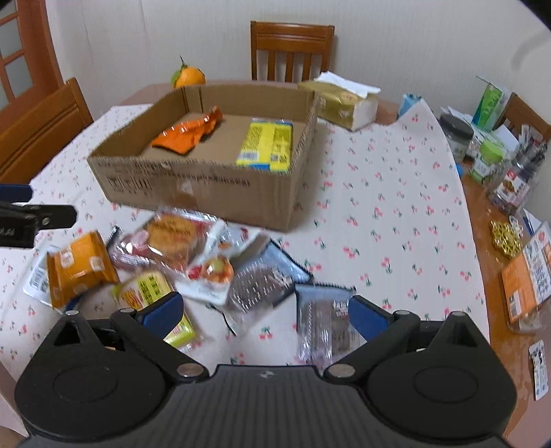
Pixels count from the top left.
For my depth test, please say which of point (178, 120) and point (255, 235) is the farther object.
point (178, 120)
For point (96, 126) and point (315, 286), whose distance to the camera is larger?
point (96, 126)
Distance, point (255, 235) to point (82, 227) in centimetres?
24.5 cm
